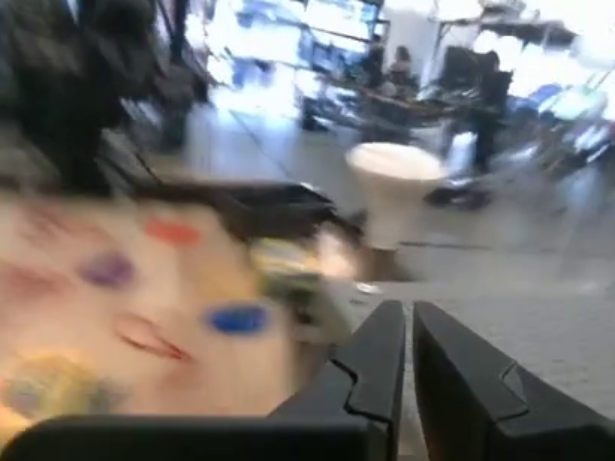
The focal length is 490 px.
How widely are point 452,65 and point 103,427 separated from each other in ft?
12.147

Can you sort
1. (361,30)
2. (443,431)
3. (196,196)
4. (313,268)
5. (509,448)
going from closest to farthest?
(509,448)
(443,431)
(313,268)
(196,196)
(361,30)

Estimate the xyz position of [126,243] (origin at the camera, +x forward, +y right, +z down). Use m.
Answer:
(0.586, -0.205, 0.015)

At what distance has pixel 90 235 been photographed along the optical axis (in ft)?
1.945

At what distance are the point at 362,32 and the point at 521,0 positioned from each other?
1104mm

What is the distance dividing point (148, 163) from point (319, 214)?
30.8 centimetres

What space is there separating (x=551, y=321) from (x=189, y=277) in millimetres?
378

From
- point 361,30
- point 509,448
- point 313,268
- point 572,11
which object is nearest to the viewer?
point 509,448

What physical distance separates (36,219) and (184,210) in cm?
18.0

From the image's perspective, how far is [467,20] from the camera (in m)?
3.267

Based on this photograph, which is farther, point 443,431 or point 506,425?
point 443,431

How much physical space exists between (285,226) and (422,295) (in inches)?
16.89

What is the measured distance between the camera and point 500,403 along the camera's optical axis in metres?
0.059

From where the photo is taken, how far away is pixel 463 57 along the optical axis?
10.951ft

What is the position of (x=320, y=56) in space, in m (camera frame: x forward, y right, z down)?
(3.579, 0.109, -1.277)

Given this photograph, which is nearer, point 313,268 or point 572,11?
point 313,268

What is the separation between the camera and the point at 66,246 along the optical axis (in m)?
0.559

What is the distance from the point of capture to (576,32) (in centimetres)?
296.0

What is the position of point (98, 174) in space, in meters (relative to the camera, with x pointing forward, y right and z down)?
(0.711, -0.286, -0.077)

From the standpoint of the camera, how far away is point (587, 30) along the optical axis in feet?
9.600

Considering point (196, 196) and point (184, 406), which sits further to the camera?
point (196, 196)

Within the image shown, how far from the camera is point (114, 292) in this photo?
1.571 feet

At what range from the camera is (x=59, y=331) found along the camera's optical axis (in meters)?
0.413
